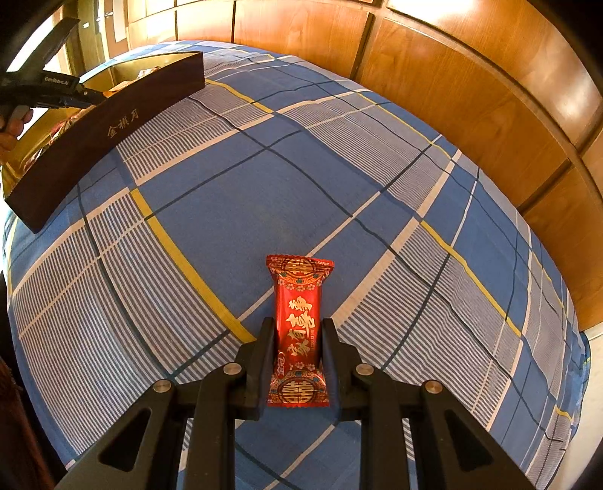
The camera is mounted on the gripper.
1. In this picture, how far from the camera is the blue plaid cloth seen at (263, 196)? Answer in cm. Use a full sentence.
Measured from the camera, the blue plaid cloth seen at (263, 196) is 16.0cm away.
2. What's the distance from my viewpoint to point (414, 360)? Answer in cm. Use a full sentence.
From where the picture was taken, point (414, 360) is about 12.5cm away.
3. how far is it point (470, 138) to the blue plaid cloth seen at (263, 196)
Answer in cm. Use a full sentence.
The Euclidean distance from point (470, 138) to the blue plaid cloth seen at (263, 196) measures 35.9cm.
